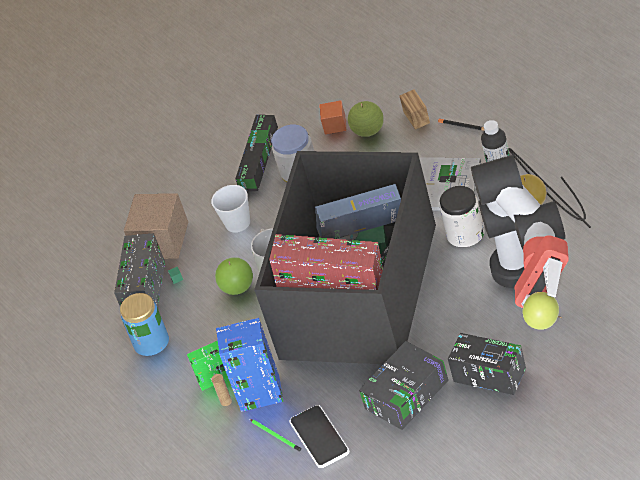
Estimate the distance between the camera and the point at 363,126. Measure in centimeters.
481

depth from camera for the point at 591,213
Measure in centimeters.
457

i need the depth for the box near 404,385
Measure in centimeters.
428

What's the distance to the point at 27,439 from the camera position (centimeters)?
447

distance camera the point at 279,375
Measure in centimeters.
444

